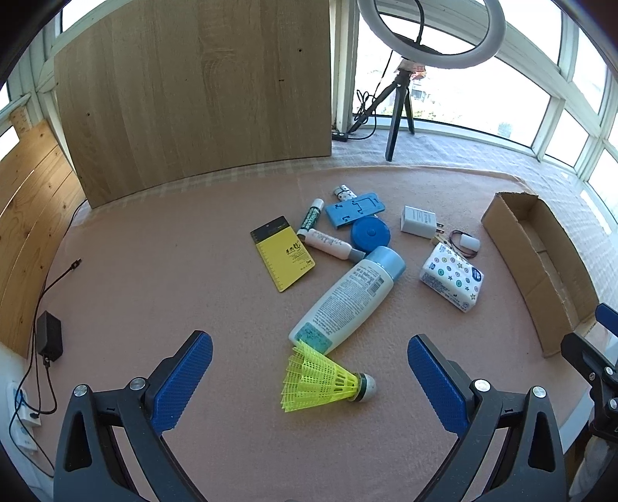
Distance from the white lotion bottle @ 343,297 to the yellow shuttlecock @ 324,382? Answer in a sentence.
The yellow shuttlecock @ 324,382 and the white lotion bottle @ 343,297 are 86 millimetres apart.
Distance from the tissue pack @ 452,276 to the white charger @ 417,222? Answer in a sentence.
The white charger @ 417,222 and the tissue pack @ 452,276 are 90 millimetres apart.
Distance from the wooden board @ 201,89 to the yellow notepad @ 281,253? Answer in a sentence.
The yellow notepad @ 281,253 and the wooden board @ 201,89 are 313 millimetres apart.
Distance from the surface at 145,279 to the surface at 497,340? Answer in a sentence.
The surface at 497,340 and the surface at 145,279 are 461 millimetres apart.
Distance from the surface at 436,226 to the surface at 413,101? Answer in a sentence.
The surface at 413,101 and the surface at 436,226 are 427 millimetres apart.
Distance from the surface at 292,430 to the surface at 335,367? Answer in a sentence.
The surface at 335,367 and the surface at 292,430 are 77 millimetres apart.
